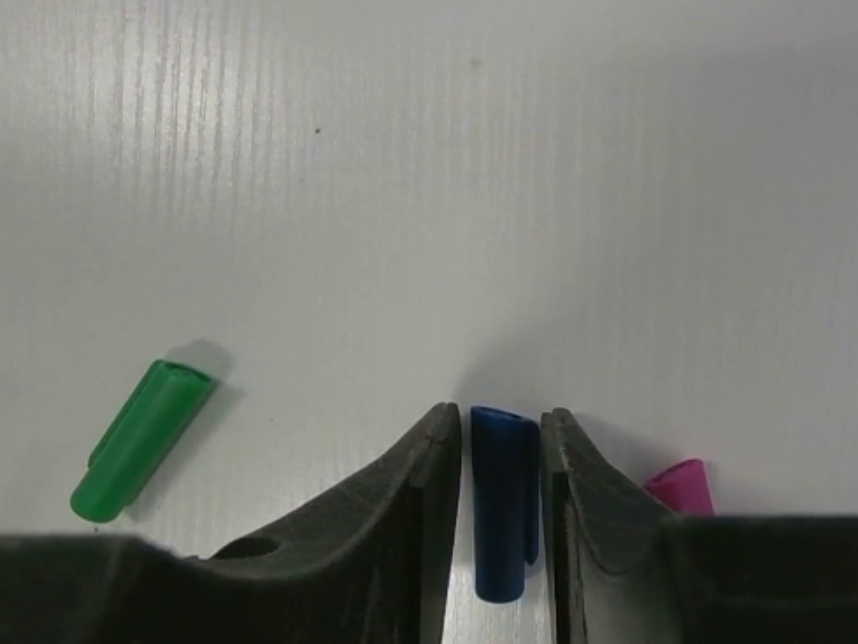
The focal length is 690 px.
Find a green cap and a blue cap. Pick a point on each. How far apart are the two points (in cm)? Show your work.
Green cap: at (141, 439), depth ≈ 15.2 cm
Blue cap: at (504, 500), depth ≈ 14.6 cm
Offset across the image ≈ 8.2 cm
Depth offset = 15.2 - 14.6 = 0.6 cm
Distance = √(offset across the image² + depth offset²) = √(8.2² + 0.6²) = 8.2 cm
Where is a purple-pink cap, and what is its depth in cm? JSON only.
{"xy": [681, 486], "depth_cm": 14.1}
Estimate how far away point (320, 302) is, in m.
0.154
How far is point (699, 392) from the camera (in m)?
0.148
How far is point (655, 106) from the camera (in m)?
0.145
